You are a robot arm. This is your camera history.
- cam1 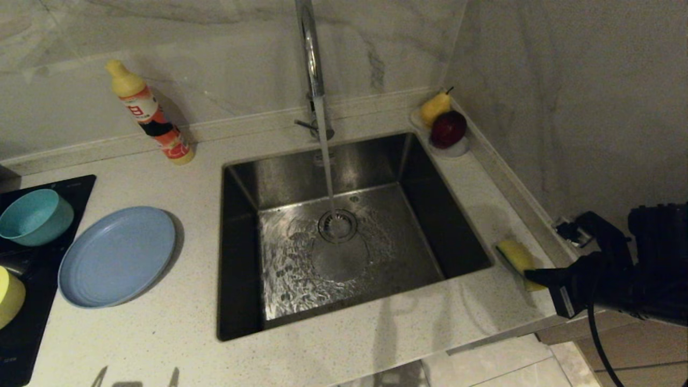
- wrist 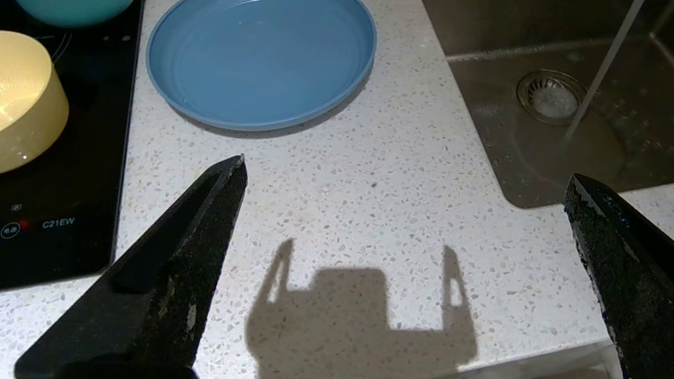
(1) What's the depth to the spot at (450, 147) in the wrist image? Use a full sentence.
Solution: The spot at (450, 147) in the wrist image sits 0.347 m from the camera.
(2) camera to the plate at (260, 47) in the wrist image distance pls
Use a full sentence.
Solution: From where the picture was taken, the plate at (260, 47) in the wrist image is about 0.409 m away.
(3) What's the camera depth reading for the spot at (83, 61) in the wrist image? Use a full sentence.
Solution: From the look of it, the spot at (83, 61) in the wrist image is 0.406 m from the camera.
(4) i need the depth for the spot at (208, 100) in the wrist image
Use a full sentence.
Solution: The image puts the spot at (208, 100) in the wrist image at a depth of 0.373 m.
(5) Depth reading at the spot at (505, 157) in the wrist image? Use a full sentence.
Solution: The depth of the spot at (505, 157) in the wrist image is 0.629 m.
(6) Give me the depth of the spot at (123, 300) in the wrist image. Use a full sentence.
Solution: From the look of it, the spot at (123, 300) in the wrist image is 0.077 m from the camera.
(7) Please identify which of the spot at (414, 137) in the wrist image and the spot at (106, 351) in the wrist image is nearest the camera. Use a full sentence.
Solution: In the depth comparison of the spot at (414, 137) in the wrist image and the spot at (106, 351) in the wrist image, the closer one is the spot at (106, 351) in the wrist image.
